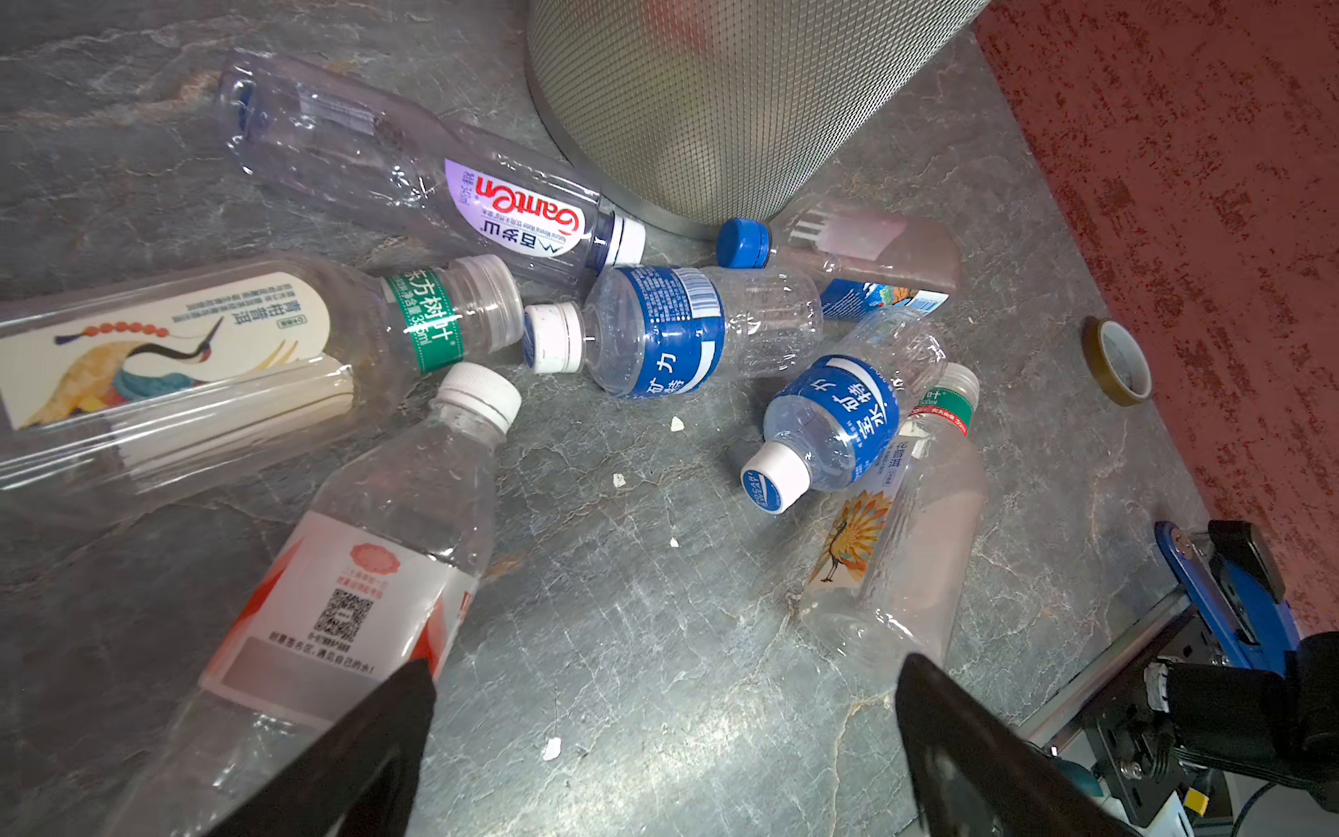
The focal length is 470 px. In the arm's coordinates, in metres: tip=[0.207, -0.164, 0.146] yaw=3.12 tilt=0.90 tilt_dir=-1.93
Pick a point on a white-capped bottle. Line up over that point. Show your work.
White-capped bottle: pixel (830, 420)
Going straight down, the gripper lands at: (541, 643)
Offset right in the image ≈ 0.129 m
Offset up in the image ≈ 0.099 m
Image right, in the arm's axes = (cos(yaw), sin(yaw)) = (cos(3.12), sin(3.12)) = (-1.000, 0.022)
Image up, in the arm's axes = (-sin(yaw), cos(yaw)) = (-0.022, -1.000)
Move = offset right · image right + offset up · image up = 0.129 · (-1.000, 0.022) + 0.099 · (-0.022, -1.000) = (-0.131, -0.096) m
Goal = tip + move = (0.207, -0.164) + (-0.131, -0.096) = (0.076, -0.260) m
Distance to move = √((-0.131)² + (-0.096)²) = 0.162 m
Lined up already (within 0.02 m)? 0.162 ≥ 0.02, so no
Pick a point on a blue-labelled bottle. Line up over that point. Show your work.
Blue-labelled bottle: pixel (667, 326)
Going straight down, the gripper lands at: (541, 643)
Offset right in the image ≈ 0.035 m
Offset up in the image ≈ 0.128 m
Image right, in the arm's axes = (cos(yaw), sin(yaw)) = (cos(3.12), sin(3.12)) = (-1.000, 0.022)
Image up, in the arm's axes = (-sin(yaw), cos(yaw)) = (-0.022, -1.000)
Move = offset right · image right + offset up · image up = 0.035 · (-1.000, 0.022) + 0.128 · (-0.022, -1.000) = (-0.038, -0.127) m
Goal = tip + move = (0.207, -0.164) + (-0.038, -0.127) = (0.169, -0.291) m
Distance to move = √((-0.038)² + (-0.127)²) = 0.133 m
Lined up already (within 0.02 m)? 0.133 ≥ 0.02, so no
